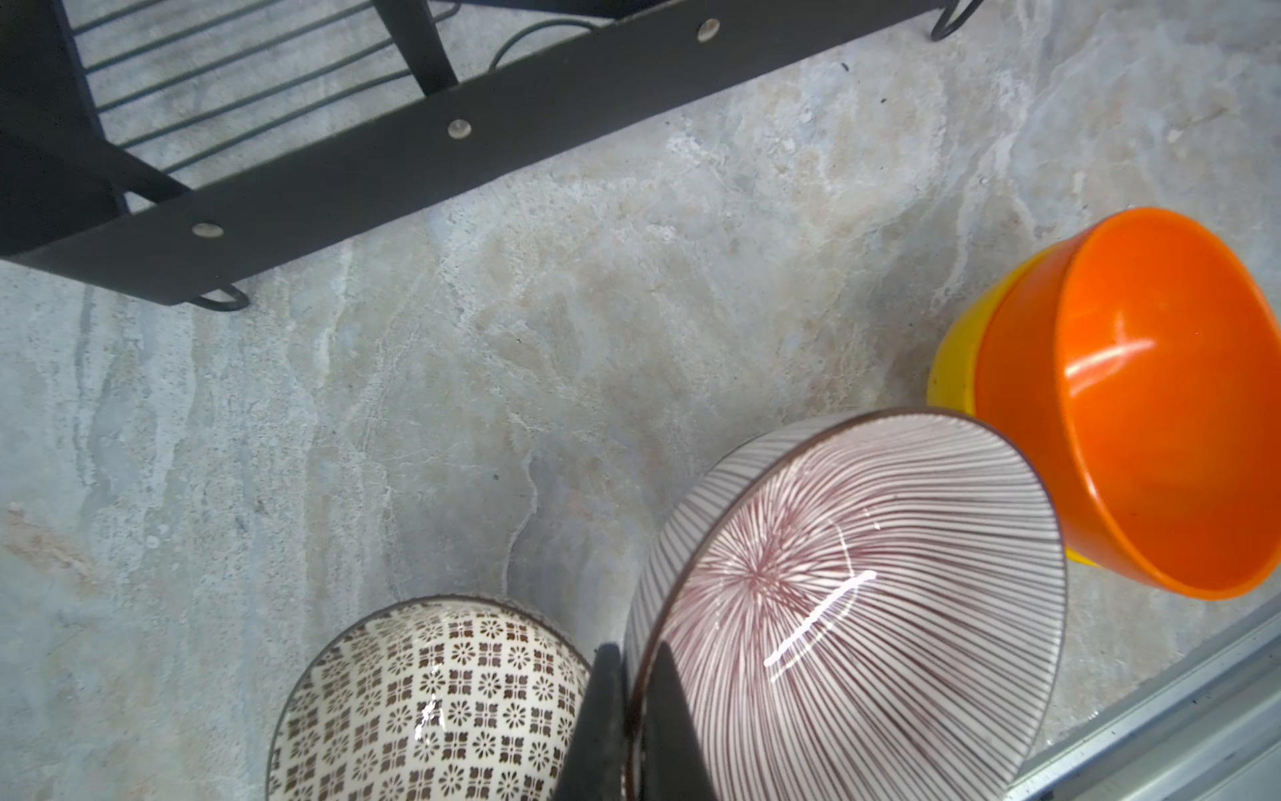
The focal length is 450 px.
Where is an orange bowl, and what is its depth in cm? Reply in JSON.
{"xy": [1127, 376], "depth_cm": 17.8}
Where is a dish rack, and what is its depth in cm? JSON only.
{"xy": [215, 231], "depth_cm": 16.0}
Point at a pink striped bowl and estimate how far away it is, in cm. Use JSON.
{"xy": [851, 591], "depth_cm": 13.7}
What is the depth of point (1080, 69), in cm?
22.4
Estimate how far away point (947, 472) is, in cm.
11.8
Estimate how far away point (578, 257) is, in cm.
21.7
